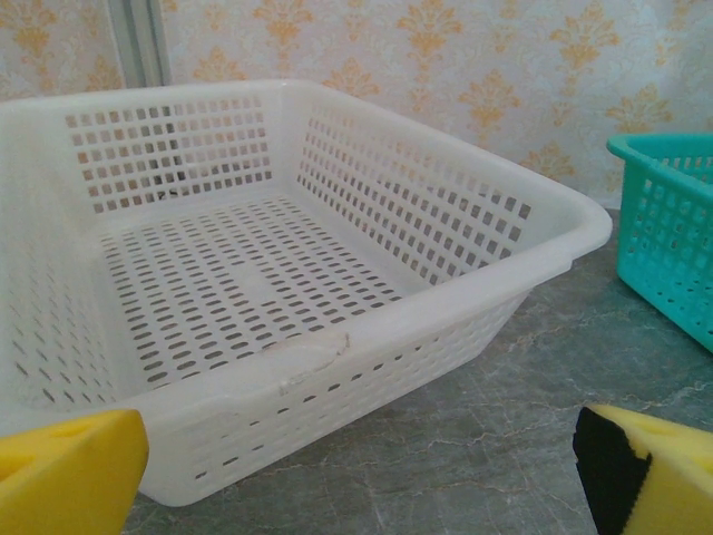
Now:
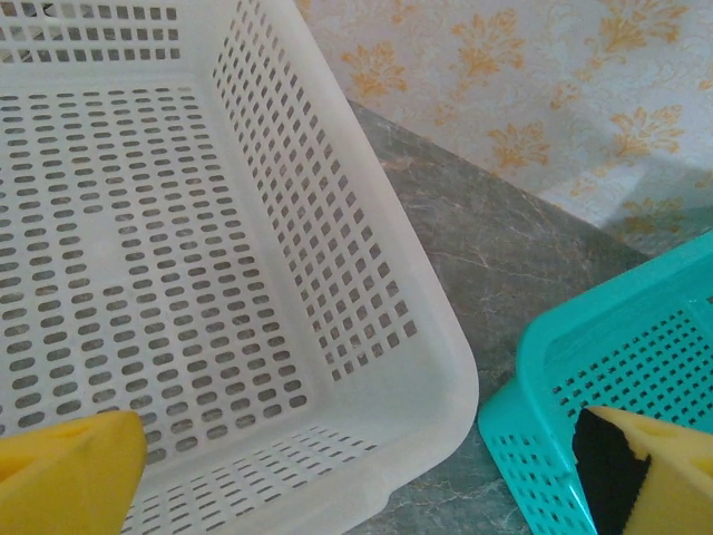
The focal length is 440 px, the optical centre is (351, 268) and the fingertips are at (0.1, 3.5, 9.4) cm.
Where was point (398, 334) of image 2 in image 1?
[517, 225]
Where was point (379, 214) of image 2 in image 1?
[464, 157]
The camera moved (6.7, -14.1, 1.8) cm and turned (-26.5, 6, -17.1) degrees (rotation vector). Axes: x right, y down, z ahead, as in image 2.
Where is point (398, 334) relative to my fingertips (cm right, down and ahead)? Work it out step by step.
Same point in image 1: (517, 225)
Lens distortion: small
With the camera's turn undone = (517, 225) rotated by (26.5, -6, 17.1) degrees = (523, 56)
Disparity in y = 56 − 334 = -278 px
Pixels from centre = 56 − 268 = -212 px
Depth = (focal length × move down − pixels from centre × move ahead) / disparity = (440 × (-14.1) − (-212) × 1.8) / (-278) = (-6204 − (-381.6)) / (-278) = -5822.4 / (-278) = 20.9 cm
Right of the camera = (x − centre x) × depth / focal length = (398 − 351) × 20.9 / 440 = 2.2 cm
Down from the camera = (y − centre y) × depth / focal length = (334 − 268) × 20.9 / 440 = 3.1 cm
Offset = (right, down, depth) − fingertips = (2.2, 3.1, 20.9) − (0.1, 3.5, 9.4) = (2.1, -0.4, 11.5) cm
Would closing now pinch that exact spot? no
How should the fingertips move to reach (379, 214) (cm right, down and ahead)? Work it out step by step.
Same point in image 1: (464, 157)
Lens distortion: small
With the camera's turn undone = (464, 157) rotated by (26.5, -6, 17.1) degrees = (505, -53)
Disparity in y = -53 − 214 = -267 px
Pixels from centre = -53 − 268 = -321 px
Depth = (focal length × move down − pixels from centre × move ahead) / disparity = (440 × (-14.1) − (-321) × 1.8) / (-267) = (-6204 − (-577.8)) / (-267) = -5626.2 / (-267) = 21.1 cm
Right of the camera = (x − centre x) × depth / focal length = (379 − 351) × 21.1 / 440 = 1.3 cm
Down from the camera = (y − centre y) × depth / focal length = (214 − 268) × 21.1 / 440 = -2.6 cm
Offset = (right, down, depth) − fingertips = (1.3, -2.6, 21.1) − (0.1, 3.5, 9.4) = (1.2, -6.1, 11.7) cm
Would closing now pinch that exact spot? no
